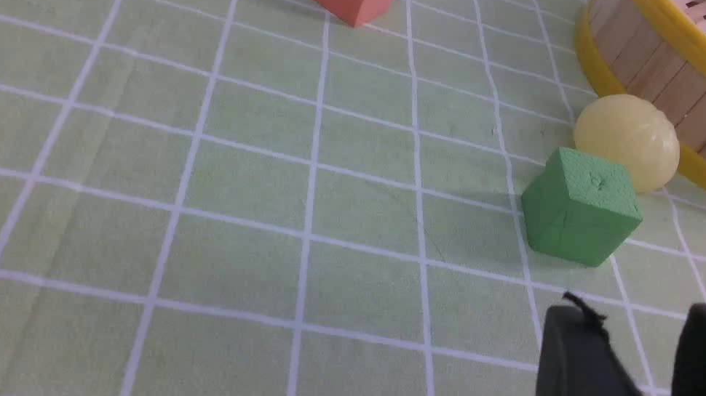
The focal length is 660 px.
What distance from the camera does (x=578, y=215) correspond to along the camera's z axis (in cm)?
26.6

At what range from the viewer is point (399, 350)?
22.8 centimetres

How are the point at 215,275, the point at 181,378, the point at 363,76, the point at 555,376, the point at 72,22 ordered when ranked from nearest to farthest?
1. the point at 555,376
2. the point at 181,378
3. the point at 215,275
4. the point at 72,22
5. the point at 363,76

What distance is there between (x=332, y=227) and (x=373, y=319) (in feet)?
0.14

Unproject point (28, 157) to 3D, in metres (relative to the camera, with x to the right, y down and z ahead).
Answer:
(-0.111, -0.014, 0.232)

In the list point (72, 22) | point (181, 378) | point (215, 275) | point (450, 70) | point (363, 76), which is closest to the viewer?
point (181, 378)

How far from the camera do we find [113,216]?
227mm

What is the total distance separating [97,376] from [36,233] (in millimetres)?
54

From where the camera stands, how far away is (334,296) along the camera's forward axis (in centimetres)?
23.4

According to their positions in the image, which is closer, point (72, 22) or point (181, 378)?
point (181, 378)

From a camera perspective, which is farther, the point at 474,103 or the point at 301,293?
the point at 474,103

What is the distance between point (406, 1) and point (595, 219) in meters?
0.19

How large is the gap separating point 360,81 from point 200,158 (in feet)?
0.33

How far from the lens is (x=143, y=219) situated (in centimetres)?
23.0

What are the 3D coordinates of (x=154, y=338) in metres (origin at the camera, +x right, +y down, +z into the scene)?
(-0.060, 0.043, 0.203)

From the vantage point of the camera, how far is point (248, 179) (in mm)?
258

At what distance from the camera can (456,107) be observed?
0.34 m

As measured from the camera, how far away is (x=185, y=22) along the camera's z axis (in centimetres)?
31.1

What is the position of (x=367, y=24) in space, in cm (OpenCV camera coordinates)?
(0.8, -9.6, 36.0)

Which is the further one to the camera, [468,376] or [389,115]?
[389,115]

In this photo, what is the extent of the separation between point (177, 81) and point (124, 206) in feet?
0.24

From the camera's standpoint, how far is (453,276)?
258mm

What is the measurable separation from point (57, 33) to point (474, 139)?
0.628 feet
